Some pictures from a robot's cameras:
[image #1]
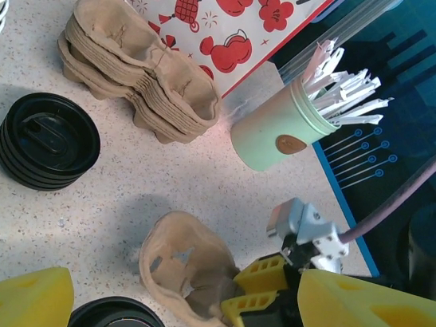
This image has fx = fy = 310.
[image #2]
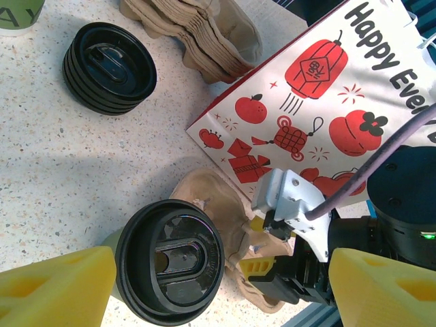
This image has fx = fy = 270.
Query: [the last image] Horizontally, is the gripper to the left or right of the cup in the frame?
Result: right
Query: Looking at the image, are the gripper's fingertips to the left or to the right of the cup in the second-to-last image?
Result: left
